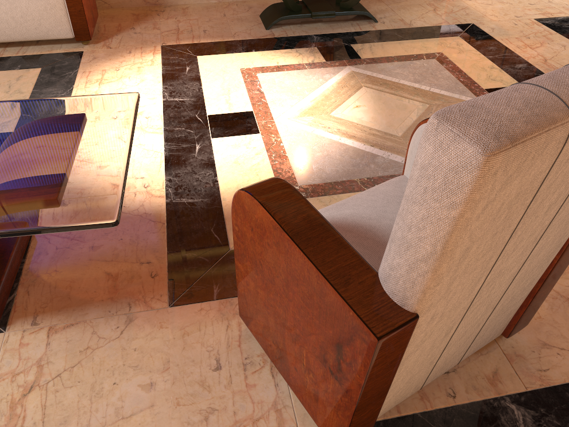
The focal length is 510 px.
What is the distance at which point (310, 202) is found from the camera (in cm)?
211

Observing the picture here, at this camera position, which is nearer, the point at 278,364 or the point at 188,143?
the point at 278,364

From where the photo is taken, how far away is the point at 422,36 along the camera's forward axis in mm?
3550

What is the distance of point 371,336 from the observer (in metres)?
0.92

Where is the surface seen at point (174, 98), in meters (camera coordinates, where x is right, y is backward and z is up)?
(-0.61, -2.81, 0.64)

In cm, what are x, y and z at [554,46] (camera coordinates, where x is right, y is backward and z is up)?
(183, -341, 113)

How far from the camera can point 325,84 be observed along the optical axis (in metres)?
2.95

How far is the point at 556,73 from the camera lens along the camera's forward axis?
0.83 m

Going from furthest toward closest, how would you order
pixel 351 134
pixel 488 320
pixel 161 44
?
pixel 161 44 → pixel 351 134 → pixel 488 320

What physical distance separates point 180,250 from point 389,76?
71.5 inches

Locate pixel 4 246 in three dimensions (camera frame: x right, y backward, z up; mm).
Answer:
(-987, -1801, -117)

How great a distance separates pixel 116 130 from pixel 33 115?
1.03 feet

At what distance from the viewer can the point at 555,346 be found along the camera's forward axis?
5.15 feet

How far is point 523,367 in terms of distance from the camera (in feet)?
4.97

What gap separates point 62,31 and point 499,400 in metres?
3.26

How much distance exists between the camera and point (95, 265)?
71.9 inches

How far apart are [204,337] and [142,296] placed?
0.28 m

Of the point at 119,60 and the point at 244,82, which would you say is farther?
the point at 119,60

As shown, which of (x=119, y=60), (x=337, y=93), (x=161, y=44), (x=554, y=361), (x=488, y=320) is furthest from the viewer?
(x=161, y=44)

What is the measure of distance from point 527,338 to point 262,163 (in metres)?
1.28

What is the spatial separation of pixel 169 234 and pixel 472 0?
354cm

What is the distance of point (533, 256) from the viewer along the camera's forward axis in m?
1.13

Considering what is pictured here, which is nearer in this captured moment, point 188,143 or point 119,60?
point 188,143
